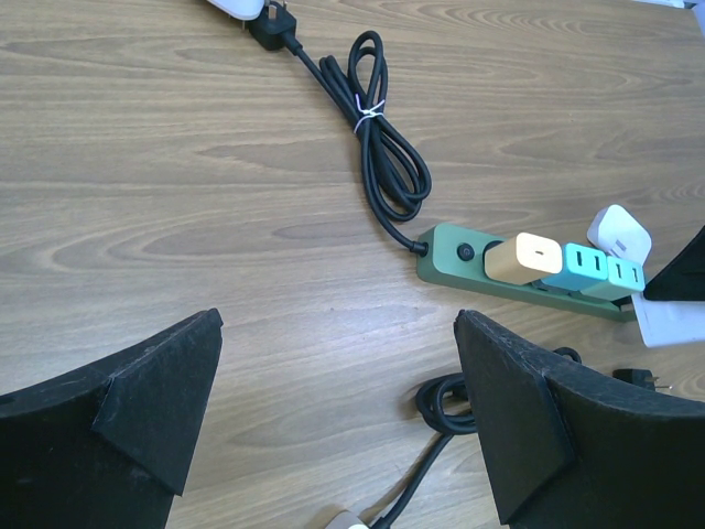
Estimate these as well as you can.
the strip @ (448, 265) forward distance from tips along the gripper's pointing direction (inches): 6
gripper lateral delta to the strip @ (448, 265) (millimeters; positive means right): +83
